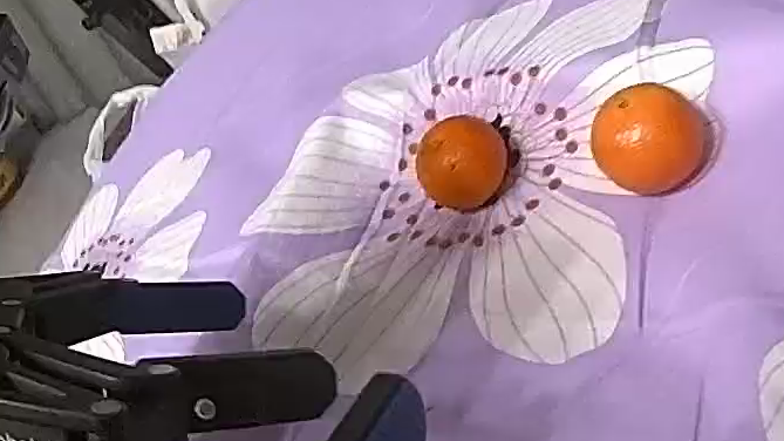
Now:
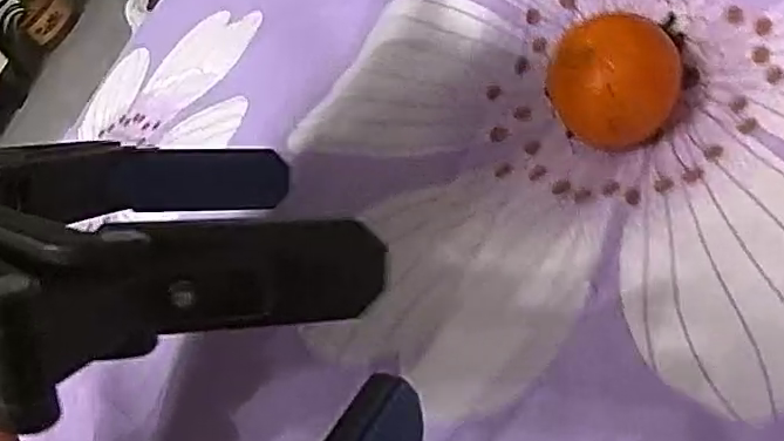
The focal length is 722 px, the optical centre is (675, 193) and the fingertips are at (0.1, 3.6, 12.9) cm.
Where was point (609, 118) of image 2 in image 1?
[455, 187]
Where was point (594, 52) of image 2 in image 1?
[443, 143]
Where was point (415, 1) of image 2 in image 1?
[325, 126]
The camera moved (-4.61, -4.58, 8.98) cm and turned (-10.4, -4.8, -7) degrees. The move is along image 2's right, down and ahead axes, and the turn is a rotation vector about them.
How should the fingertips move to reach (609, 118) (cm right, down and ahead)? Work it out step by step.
Same point in image 1: (455, 187)
Lens distortion: small
Corrected for the turn = (455, 187) rotated by (10.4, 4.8, 7) degrees = (526, 33)
Disparity in y = 33 - 118 = -85 px
Pixels from centre = 33 - 193 = -160 px
Depth = (focal length × move down - pixels from centre × move ahead) / disparity = (722 × (-4.58) - (-160) × 8.98) / (-85) = (-3306.76 - (-1436.8)) / (-85) = -1869.96 / (-85) = 22.0 cm
Right of the camera = (x - centre x) × depth / focal length = (609 - 675) × 22.0 / 722 = -2.0 cm
Down from the camera = (y - centre y) × depth / focal length = (118 - 193) × 22.0 / 722 = -2.3 cm
From the fingertips = (right, down, depth) - fingertips = (-2.0, -2.3, 22.0) - (0.1, 3.6, 12.9) = (-2.1, -5.9, 9.1) cm
If I closed now, would that point be between the fingertips? no
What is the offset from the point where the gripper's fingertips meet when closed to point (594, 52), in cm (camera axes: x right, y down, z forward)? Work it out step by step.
Same point in image 1: (443, 143)
Lens distortion: too large to triangulate
Depth by eye ≈ 21.6 cm
Right of the camera = (x - centre x) × depth / focal length = (594 - 675) × 21.6 / 722 = -2.4 cm
Down from the camera = (y - centre y) × depth / focal length = (52 - 193) × 21.6 / 722 = -4.2 cm
From the fingertips = (right, down, depth) - fingertips = (-2.4, -4.2, 21.6) - (0.1, 3.6, 12.9) = (-2.5, -7.8, 8.7) cm
If I closed now, would that point be between the fingertips? no
